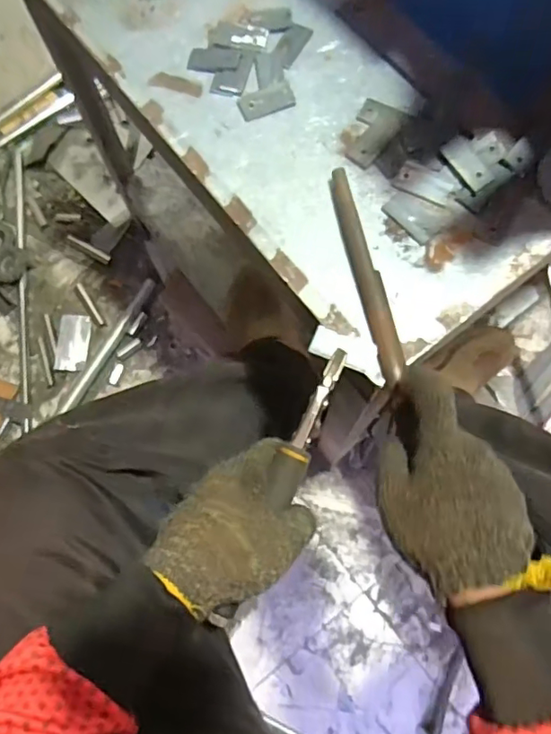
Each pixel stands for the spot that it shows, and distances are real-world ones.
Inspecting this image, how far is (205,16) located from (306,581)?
2.509 ft

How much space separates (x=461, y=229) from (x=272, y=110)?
0.656ft

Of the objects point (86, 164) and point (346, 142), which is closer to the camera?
point (346, 142)

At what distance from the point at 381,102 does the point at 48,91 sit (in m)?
0.895

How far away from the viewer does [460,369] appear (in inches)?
29.19

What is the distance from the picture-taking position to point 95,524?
1.213ft

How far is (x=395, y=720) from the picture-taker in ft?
2.585

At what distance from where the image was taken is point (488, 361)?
0.758m

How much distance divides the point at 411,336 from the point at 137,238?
0.738 metres

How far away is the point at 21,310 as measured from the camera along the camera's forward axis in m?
0.989

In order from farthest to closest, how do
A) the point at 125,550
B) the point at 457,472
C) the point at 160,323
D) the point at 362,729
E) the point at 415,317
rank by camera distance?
the point at 160,323 > the point at 362,729 > the point at 415,317 > the point at 125,550 > the point at 457,472

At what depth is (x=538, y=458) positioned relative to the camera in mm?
564

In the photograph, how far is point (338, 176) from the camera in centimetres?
45.3

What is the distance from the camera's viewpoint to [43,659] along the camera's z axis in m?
0.286

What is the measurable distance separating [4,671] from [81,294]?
795 millimetres

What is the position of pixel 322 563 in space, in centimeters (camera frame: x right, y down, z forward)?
(7.5, 31.5, 86.0)

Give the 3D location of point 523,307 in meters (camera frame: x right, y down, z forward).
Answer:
(0.381, -0.092, 0.826)

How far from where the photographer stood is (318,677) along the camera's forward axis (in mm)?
811

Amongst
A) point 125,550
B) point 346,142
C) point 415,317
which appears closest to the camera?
point 125,550

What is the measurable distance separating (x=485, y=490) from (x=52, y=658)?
0.267 meters

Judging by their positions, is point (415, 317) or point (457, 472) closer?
point (457, 472)

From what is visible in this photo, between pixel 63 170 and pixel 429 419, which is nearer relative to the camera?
pixel 429 419

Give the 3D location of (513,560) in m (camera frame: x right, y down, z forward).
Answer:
(0.139, 0.113, 0.313)
